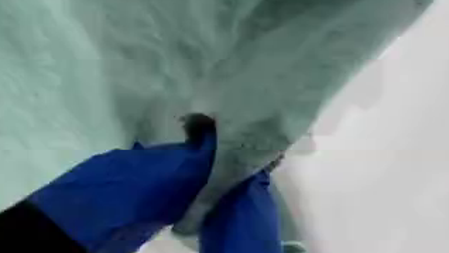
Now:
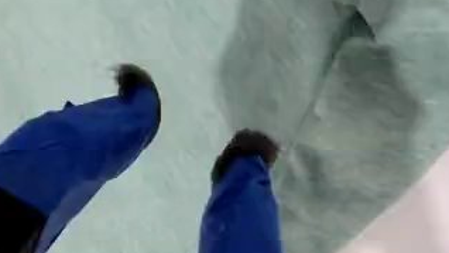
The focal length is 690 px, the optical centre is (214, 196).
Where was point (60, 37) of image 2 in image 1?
out of view
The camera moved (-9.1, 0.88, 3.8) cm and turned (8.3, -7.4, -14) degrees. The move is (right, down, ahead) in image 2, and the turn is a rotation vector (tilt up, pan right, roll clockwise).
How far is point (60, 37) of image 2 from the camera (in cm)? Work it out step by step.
Same point in image 1: out of view, so can't triangulate
Depth ≈ 29.6 cm
